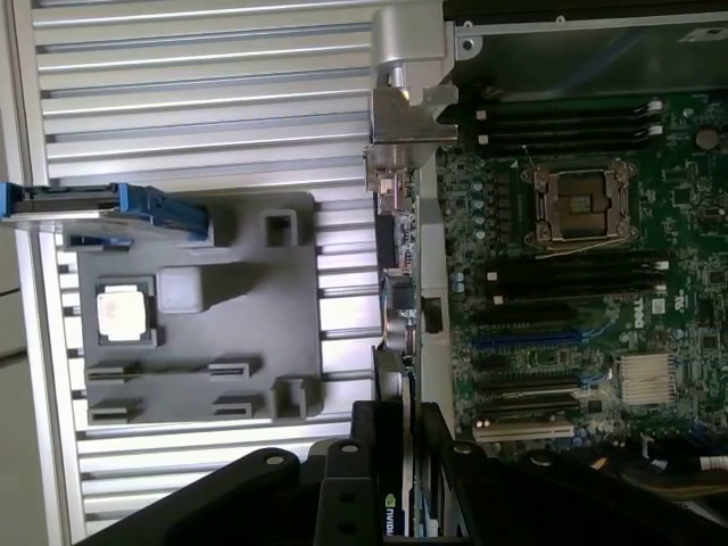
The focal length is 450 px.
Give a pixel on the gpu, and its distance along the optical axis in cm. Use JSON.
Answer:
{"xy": [398, 330], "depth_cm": 17.8}

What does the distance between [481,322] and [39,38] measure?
473 millimetres

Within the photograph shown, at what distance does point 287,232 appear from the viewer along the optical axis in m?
0.393

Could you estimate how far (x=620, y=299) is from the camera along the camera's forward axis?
1.303 feet

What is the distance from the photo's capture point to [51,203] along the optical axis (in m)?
0.258

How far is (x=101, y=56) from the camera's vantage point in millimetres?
403

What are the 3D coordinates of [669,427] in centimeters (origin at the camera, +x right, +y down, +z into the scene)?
(27.7, 13.5, 40.3)

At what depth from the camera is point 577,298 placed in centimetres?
39.5

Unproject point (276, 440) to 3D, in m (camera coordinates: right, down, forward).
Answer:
(-0.083, 0.155, 0.426)

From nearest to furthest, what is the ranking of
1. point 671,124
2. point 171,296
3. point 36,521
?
point 171,296 → point 671,124 → point 36,521

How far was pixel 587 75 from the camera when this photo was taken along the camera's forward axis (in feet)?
1.103

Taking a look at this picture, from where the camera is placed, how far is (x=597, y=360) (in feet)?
1.311

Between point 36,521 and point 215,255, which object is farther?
point 36,521

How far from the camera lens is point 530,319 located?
39.4 cm

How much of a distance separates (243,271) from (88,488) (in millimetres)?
261

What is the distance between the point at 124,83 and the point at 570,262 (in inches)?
16.95

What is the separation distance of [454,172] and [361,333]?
0.547 feet

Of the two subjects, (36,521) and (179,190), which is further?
(36,521)
